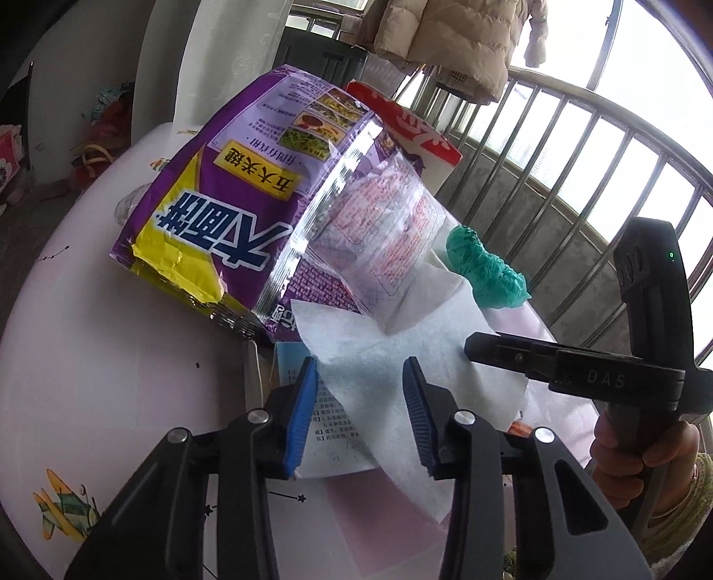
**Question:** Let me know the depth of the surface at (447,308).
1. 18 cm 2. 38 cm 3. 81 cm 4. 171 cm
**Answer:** 1

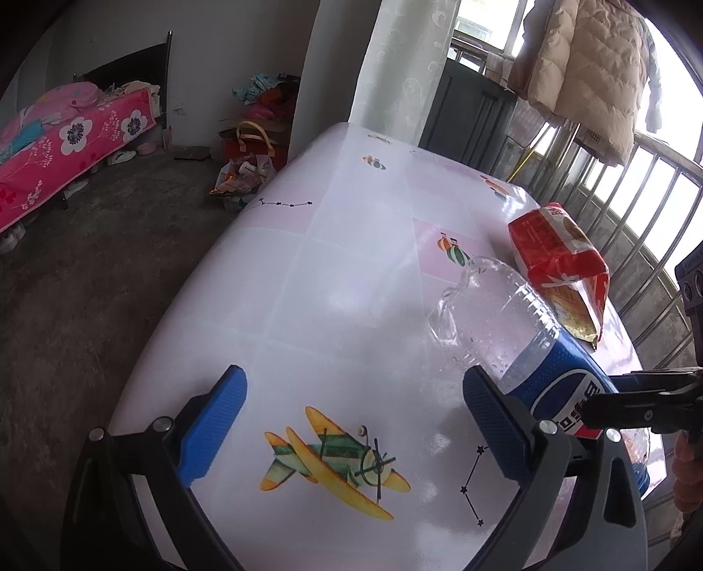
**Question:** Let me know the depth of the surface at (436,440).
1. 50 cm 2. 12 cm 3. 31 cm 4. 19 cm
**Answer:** 2

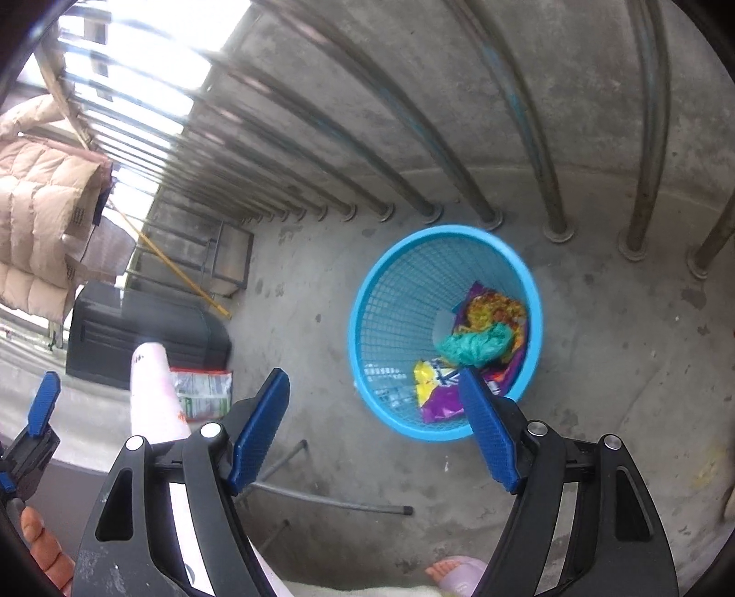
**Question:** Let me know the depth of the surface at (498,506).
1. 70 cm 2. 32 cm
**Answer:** 2

